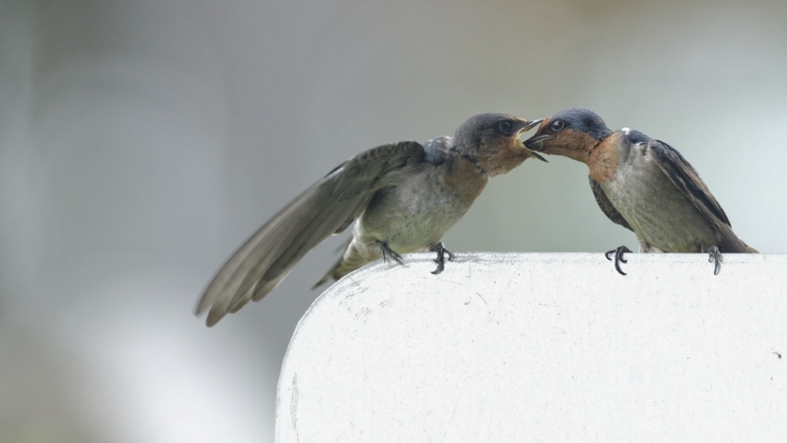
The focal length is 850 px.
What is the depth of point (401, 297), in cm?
25.0
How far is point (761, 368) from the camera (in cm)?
22.9
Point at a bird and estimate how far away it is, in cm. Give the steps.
Pixel: (375, 210)
Opposite edges: (198, 301), (539, 121)
Apparent span = sqrt((539 - 198)^2 + (301 - 121)^2) = 386 px
True span ≈ 15.2 cm
Depth = focal length * true span / apparent span = 850 * 15.2 / 386 = 33.5 cm
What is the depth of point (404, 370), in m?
0.24
